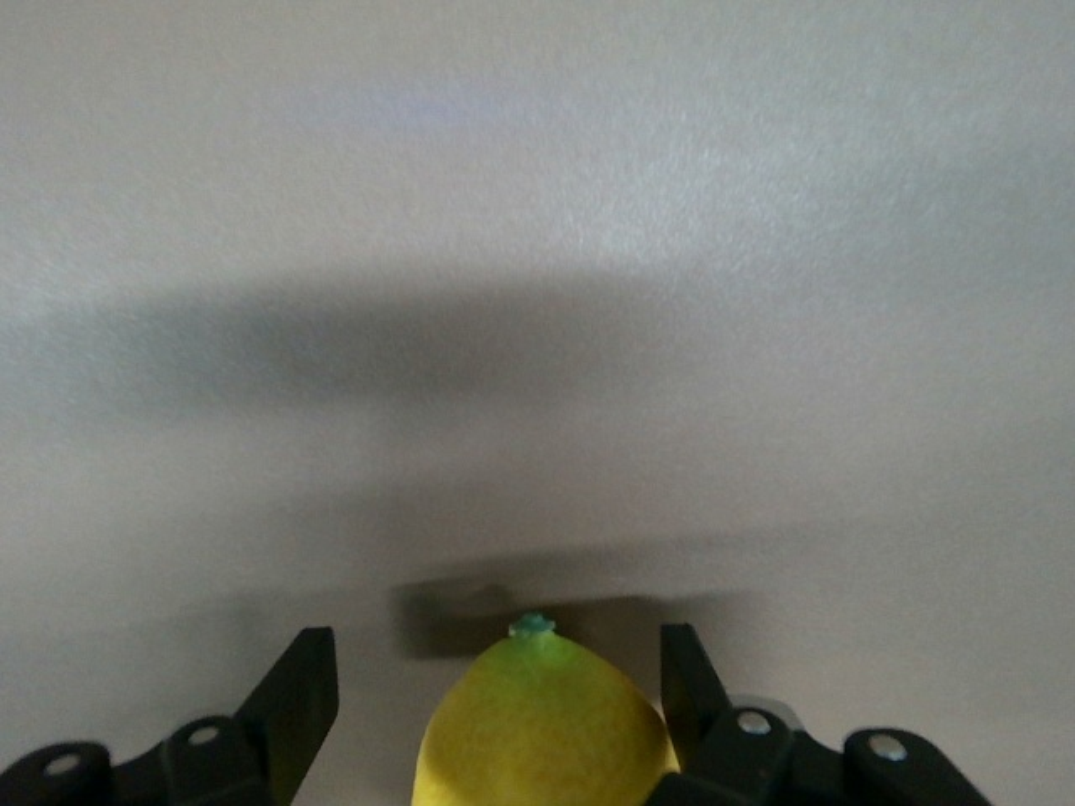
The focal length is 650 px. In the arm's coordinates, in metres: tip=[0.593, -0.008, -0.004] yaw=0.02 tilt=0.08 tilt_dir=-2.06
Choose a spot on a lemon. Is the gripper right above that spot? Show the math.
Lemon: pixel (541, 721)
Where the gripper would land: (498, 642)
Gap right in the image ≈ 0.012 m
Gap up in the image ≈ 0.004 m
Image right, in the arm's axes = (cos(yaw), sin(yaw)) = (cos(0.02), sin(0.02)) = (1.000, 0.020)
Image up, in the arm's axes = (-sin(yaw), cos(yaw)) = (-0.020, 1.000)
Move = gap right × image right + gap up × image up = 0.012 × (1.000, 0.020) + 0.004 × (-0.020, 1.000) = (0.012, 0.004) m
New position = tip + move = (0.593, -0.008) + (0.012, 0.004) = (0.605, -0.004) m
Length of the move = √(0.012² + 0.004²) = 0.013 m
Lined up (within 0.02 m)? 0.013 < 0.02, so yes
